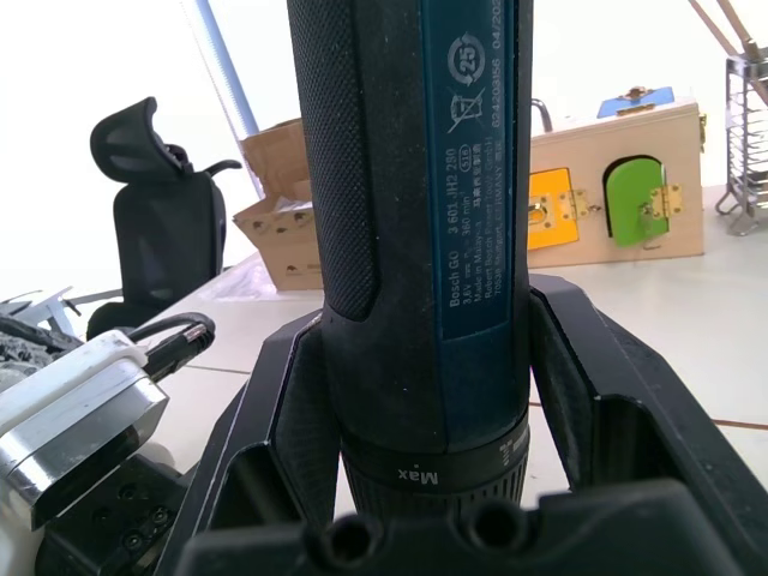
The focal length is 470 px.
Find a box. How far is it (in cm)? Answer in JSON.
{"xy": [279, 225], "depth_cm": 54.0}
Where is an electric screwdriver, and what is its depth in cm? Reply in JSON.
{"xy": [414, 87], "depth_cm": 5.9}
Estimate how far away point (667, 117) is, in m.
0.35
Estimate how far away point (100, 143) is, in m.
1.04
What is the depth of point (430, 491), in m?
0.08
